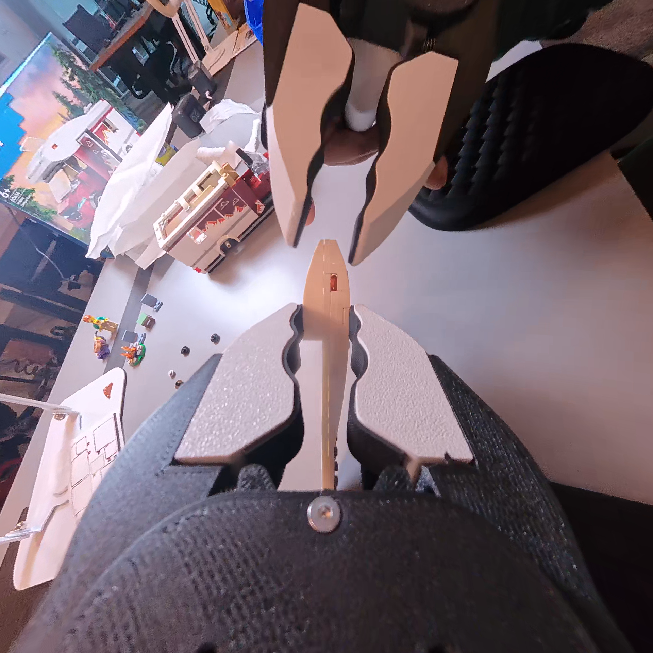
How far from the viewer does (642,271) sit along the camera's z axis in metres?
0.168

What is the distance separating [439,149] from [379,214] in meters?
0.037

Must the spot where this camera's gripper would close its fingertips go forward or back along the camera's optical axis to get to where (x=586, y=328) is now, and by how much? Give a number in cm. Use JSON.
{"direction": "forward", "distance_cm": 2.6}

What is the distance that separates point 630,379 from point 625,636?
0.379 feet

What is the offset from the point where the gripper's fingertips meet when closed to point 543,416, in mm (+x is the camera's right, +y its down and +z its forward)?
(130, 63, 20)

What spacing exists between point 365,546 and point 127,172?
52.9 centimetres

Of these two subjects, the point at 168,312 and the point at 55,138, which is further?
the point at 55,138

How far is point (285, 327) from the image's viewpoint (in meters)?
0.108

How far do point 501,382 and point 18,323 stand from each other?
2314 mm

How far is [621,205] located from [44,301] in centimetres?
221.1

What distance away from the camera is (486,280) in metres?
0.208

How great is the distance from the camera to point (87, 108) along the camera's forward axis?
18.44 inches

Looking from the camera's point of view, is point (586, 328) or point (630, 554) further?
point (586, 328)

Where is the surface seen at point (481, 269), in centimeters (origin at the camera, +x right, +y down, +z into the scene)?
(12.1, -4.4, 21.3)

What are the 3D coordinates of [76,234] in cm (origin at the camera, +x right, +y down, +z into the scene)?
(-46.3, -17.0, 50.7)

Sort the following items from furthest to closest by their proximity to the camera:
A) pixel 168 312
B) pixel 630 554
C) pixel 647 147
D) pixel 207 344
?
pixel 168 312, pixel 207 344, pixel 647 147, pixel 630 554

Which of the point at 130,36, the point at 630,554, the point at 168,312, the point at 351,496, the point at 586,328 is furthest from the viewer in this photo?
the point at 130,36

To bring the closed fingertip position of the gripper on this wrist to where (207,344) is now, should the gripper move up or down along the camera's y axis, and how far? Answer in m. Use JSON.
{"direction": "down", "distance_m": 0.030}

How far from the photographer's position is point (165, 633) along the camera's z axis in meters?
0.038

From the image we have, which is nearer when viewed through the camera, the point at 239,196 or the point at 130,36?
the point at 239,196

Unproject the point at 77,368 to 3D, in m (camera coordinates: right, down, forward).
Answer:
(-0.411, 0.070, 0.452)

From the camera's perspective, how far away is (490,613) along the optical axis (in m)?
0.039

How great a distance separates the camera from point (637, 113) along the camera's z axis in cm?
19.3

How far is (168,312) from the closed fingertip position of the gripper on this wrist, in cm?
33.5

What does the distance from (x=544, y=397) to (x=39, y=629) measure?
0.709 ft

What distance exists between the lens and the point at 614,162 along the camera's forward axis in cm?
19.7

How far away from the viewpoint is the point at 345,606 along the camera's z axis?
1.57 inches
